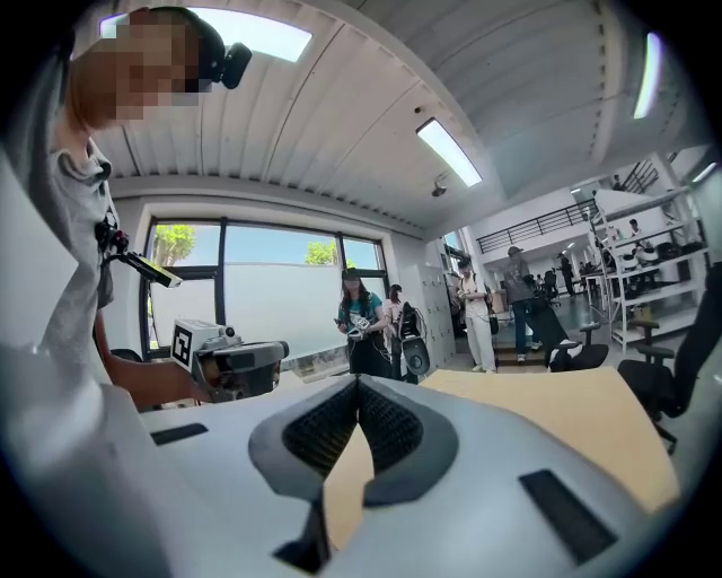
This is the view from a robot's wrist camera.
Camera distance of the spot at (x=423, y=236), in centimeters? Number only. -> 371.6
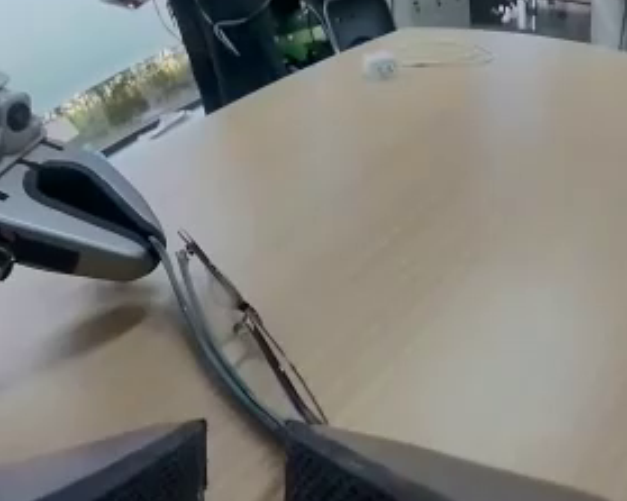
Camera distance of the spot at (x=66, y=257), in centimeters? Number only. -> 16.1
